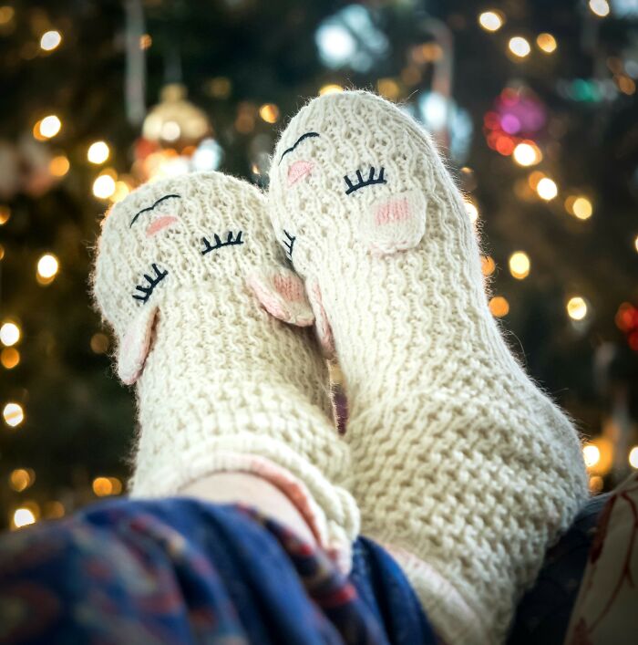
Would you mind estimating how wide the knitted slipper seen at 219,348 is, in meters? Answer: 0.098 meters.
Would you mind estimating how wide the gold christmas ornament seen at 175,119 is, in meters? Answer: 0.059 meters.
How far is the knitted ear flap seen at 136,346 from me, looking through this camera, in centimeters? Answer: 71.5 centimeters.
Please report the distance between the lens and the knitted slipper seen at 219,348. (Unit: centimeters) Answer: 68.4 centimeters.
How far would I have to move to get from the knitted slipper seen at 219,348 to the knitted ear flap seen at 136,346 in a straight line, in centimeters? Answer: 5.5 centimeters.
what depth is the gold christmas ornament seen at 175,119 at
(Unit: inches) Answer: 50.0 inches.
